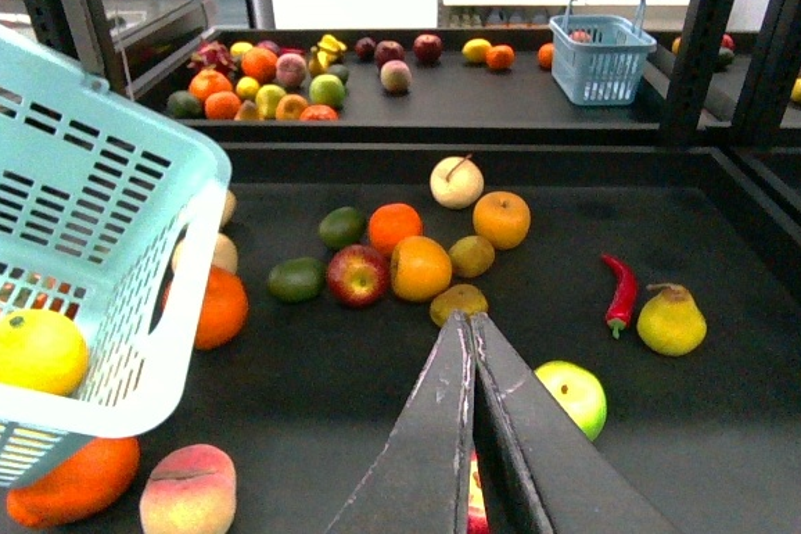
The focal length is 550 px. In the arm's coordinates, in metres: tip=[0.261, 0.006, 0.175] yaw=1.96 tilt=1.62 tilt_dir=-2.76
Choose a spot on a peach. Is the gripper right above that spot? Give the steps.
Peach: pixel (187, 490)
Where the gripper would land: below the image
Error right in the image ~ -0.197 m
Error up in the image ~ 0.207 m
Image right, in the arm's axes = (cos(yaw), sin(yaw)) = (cos(1.96), sin(1.96)) = (-0.379, 0.925)
Image up, in the arm's axes = (-sin(yaw), cos(yaw)) = (-0.925, -0.379)
Move = error right * image right + error up * image up = -0.197 * (-0.379, 0.925) + 0.207 * (-0.925, -0.379) = (-0.117, -0.261) m
Goal = tip + move = (0.261, 0.006) + (-0.117, -0.261) = (0.144, -0.255) m
Length of the move = sqrt((-0.117)**2 + (-0.261)**2) = 0.286 m
Lined up (within 0.02 m)? 0.286 >= 0.02, so no
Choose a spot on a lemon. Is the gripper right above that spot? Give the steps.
Lemon: pixel (31, 350)
Where the gripper would land: below the image
Error right in the image ~ -0.305 m
Error up in the image ~ 0.241 m
Image right, in the arm's axes = (cos(yaw), sin(yaw)) = (cos(1.96), sin(1.96)) = (-0.379, 0.925)
Image up, in the arm's axes = (-sin(yaw), cos(yaw)) = (-0.925, -0.379)
Move = error right * image right + error up * image up = -0.305 * (-0.379, 0.925) + 0.241 * (-0.925, -0.379) = (-0.107, -0.373) m
Goal = tip + move = (0.261, 0.006) + (-0.107, -0.373) = (0.154, -0.367) m
Length of the move = sqrt((-0.107)**2 + (-0.373)**2) = 0.388 m
Lined up (within 0.02 m)? 0.388 >= 0.02, so no
